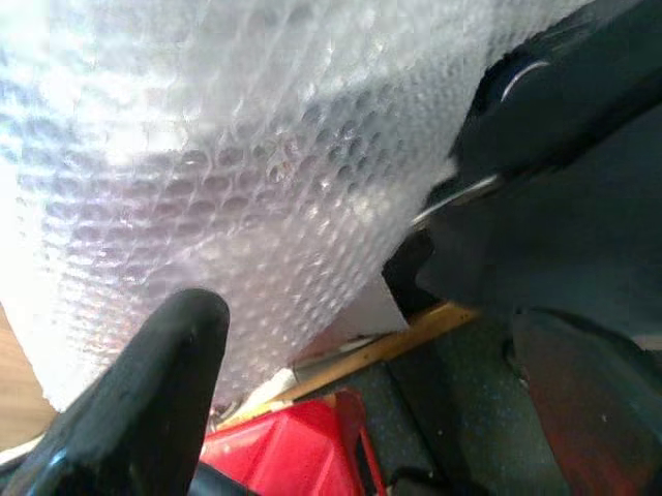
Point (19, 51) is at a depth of 9 centimetres.
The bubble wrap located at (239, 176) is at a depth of 12 centimetres.
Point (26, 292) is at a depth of 14 centimetres.
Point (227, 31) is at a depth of 9 centimetres.
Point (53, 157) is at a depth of 10 centimetres.
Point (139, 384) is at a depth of 6 centimetres.
